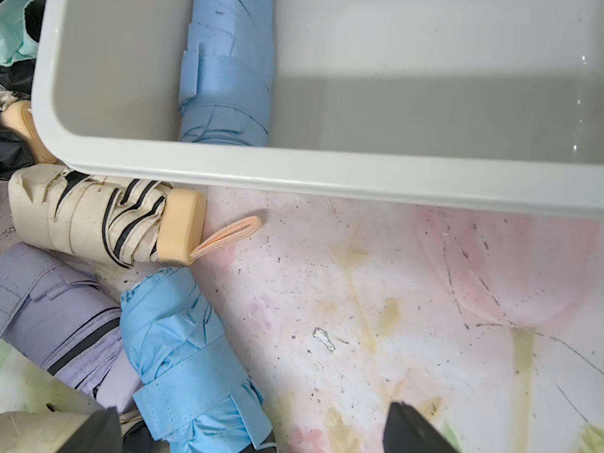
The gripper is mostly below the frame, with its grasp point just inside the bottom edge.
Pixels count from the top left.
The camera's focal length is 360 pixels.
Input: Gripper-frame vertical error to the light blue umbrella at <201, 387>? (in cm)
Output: It's 9.5 cm down in the gripper's frame.
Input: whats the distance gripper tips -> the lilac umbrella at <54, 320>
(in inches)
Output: Close to 9.2 in.
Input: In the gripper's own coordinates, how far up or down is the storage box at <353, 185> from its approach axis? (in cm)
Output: The up/down move of the end effector in its own frame that lines it up with the storage box at <353, 185> is 4.4 cm up.
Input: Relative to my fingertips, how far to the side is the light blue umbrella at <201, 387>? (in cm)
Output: From here, 3.0 cm to the left.
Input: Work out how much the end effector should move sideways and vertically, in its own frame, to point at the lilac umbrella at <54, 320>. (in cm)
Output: Move 14.9 cm to the left and 9.8 cm down.
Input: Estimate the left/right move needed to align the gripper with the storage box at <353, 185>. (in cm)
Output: 3.3 cm to the right, more or less.
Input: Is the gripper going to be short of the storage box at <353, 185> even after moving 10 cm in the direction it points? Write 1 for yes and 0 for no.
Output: 0
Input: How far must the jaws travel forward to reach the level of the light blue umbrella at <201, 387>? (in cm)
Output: About 9.2 cm.
